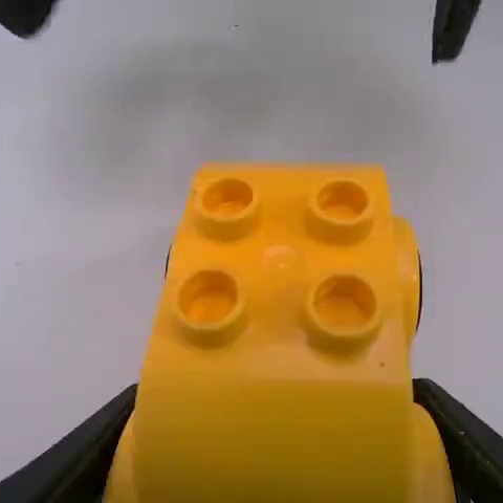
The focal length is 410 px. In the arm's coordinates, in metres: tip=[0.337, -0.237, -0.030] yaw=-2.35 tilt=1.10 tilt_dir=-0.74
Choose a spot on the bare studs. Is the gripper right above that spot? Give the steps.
Bare studs: pixel (344, 306)
Where the gripper would land: (280, 403)
Gap right in the image ≈ 0.014 m
Gap up in the image ≈ 0.006 m
Image right, in the arm's axes = (cos(yaw), sin(yaw)) = (cos(-2.35), sin(-2.35)) = (-0.703, -0.711)
Image up, in the arm's axes = (-sin(yaw), cos(yaw)) = (0.711, -0.703)
Move = gap right × image right + gap up × image up = 0.014 × (-0.703, -0.711) + 0.006 × (0.711, -0.703) = (-0.006, -0.014) m
New position = tip + move = (0.337, -0.237) + (-0.006, -0.014) = (0.331, -0.251) m
Distance to move = √((-0.006)² + (-0.014)²) = 0.015 m
Lined up (within 0.02 m)? 0.015 < 0.02, so yes
